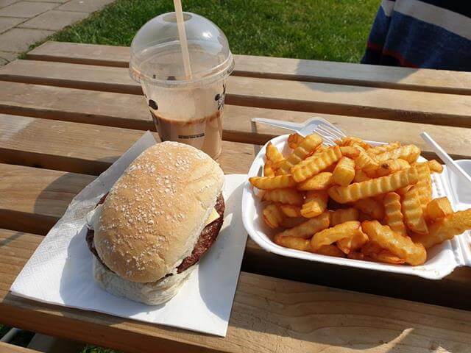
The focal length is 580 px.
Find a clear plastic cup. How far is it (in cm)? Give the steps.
Location: (176, 87)
Opposite edges: (168, 14), (213, 158)
Apparent size = √((213 − 168)² + (158 − 14)²) = 151 px
Actual size ≈ 14.1 cm
Distance from the camera = focal length × actual size / apparent size = 580 × 14.1 / 151 = 54.2 cm
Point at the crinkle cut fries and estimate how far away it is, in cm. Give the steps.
Location: (355, 200)
Opposite edges: (249, 180), (470, 222)
Apparent size = √((470 − 249)² + (222 − 180)²) = 225 px
Actual size ≈ 16.5 cm
Distance from the camera = focal length × actual size / apparent size = 580 × 16.5 / 225 = 42.5 cm
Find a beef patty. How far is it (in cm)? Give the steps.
Location: (199, 246)
Opposite edges: (88, 248), (218, 233)
Apparent size = √((218 − 88)² + (248 − 233)²) = 131 px
Actual size ≈ 10.2 cm
Distance from the camera = focal length × actual size / apparent size = 580 × 10.2 / 131 = 45.2 cm
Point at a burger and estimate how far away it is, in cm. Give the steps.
Location: (157, 223)
Opposite edges: (115, 295), (198, 151)
Apparent size = √((198 − 115)² + (295 − 151)²) = 166 px
Actual size ≈ 12.4 cm
Distance from the camera = focal length × actual size / apparent size = 580 × 12.4 / 166 = 43.3 cm
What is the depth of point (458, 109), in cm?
62.9
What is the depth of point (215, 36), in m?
0.563
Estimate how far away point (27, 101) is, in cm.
68.1
